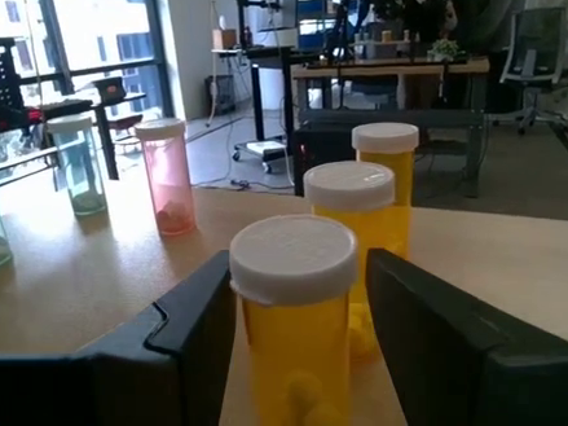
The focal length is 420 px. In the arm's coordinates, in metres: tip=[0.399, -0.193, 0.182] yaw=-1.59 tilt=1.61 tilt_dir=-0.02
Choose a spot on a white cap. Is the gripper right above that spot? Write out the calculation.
White cap: at (293, 262)
Spot straight below the gripper: (319, 400)
Offset right in the image ≈ -0.004 m
Offset up in the image ≈ -0.027 m (as if seen from straight overhead; perspective puts the point's pixel above the landing spot)
Image right, in the arm's axes = (cos(yaw), sin(yaw)) = (cos(-1.59), sin(-1.59)) = (-0.019, -1.000)
Image up, in the arm's axes = (-sin(yaw), cos(yaw)) = (1.000, -0.019)
Move = offset right * image right + offset up * image up = -0.004 * (-0.019, -1.000) + (-0.027) * (1.000, -0.019) = (-0.027, 0.005) m
Target = tip + move = (0.399, -0.193) + (-0.027, 0.005) = (0.372, -0.188) m
Length of the move = sqrt((-0.027)^2 + 0.005^2) = 0.027 m
Lined up (within 0.02 m)? 0.027 >= 0.02, so no
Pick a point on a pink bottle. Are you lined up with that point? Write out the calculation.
Pink bottle: at (161, 134)
Spot straight below the gripper: (319, 400)
Offset right in the image ≈ -0.064 m
Offset up in the image ≈ 0.116 m
Image right, in the arm's axes = (cos(yaw), sin(yaw)) = (cos(-1.59), sin(-1.59)) = (-0.019, -1.000)
Image up, in the arm's axes = (-sin(yaw), cos(yaw)) = (1.000, -0.019)
Move = offset right * image right + offset up * image up = -0.064 * (-0.019, -1.000) + 0.116 * (1.000, -0.019) = (0.117, 0.062) m
Target = tip + move = (0.399, -0.193) + (0.117, 0.062) = (0.516, -0.131) m
Length of the move = sqrt(0.117^2 + 0.062^2) = 0.132 m
Lined up (within 0.02 m)? 0.132 >= 0.02, so no
